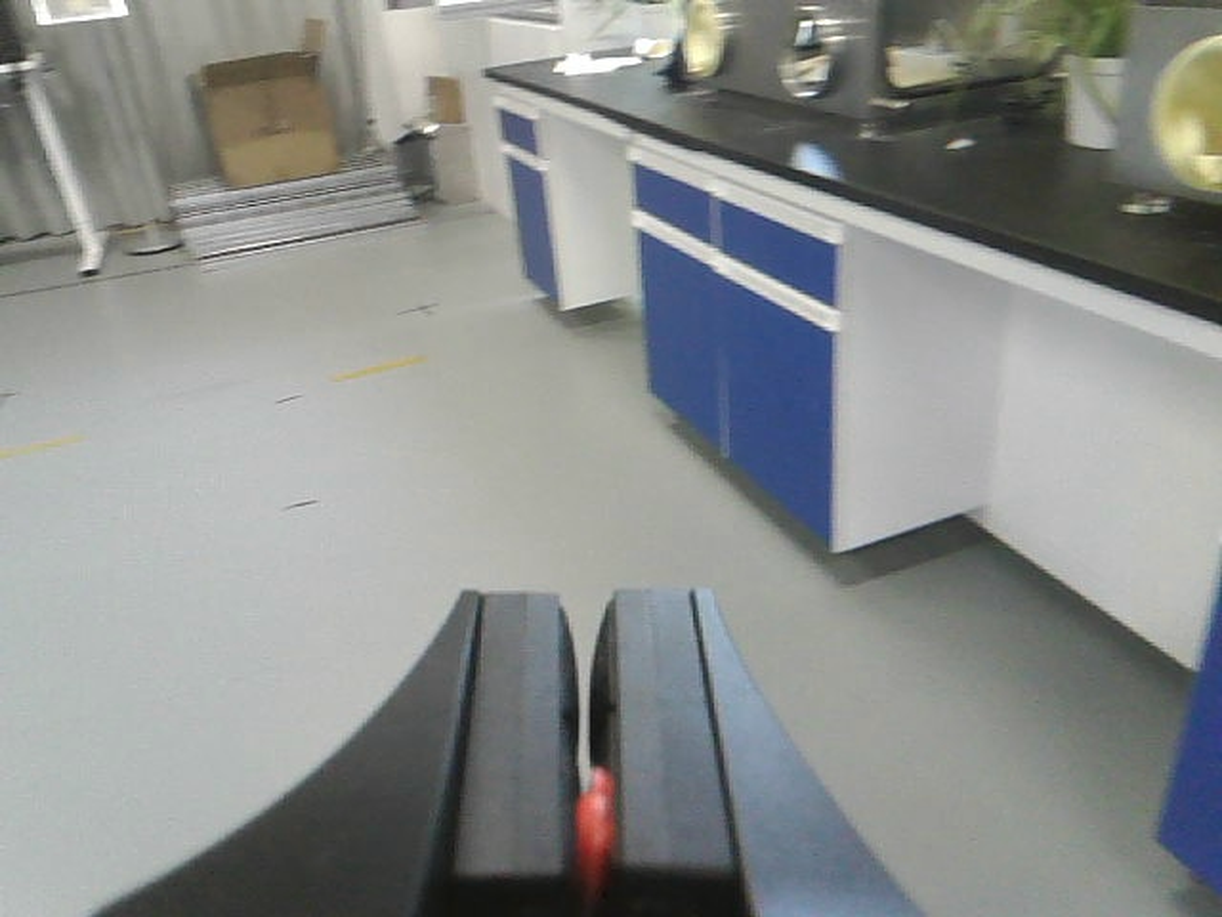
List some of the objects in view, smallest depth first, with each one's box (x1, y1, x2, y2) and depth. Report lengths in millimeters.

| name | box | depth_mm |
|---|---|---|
| round metal device | [1149, 34, 1222, 193] | 973 |
| blue and white cabinet | [1159, 592, 1222, 892] | 1063 |
| green potted plant | [1033, 0, 1134, 149] | 1247 |
| round metal device | [777, 4, 844, 99] | 1629 |
| blue and white cabinet | [632, 149, 840, 543] | 1727 |
| blue and white cabinet | [495, 94, 638, 309] | 2666 |
| cardboard box | [200, 21, 340, 187] | 4088 |

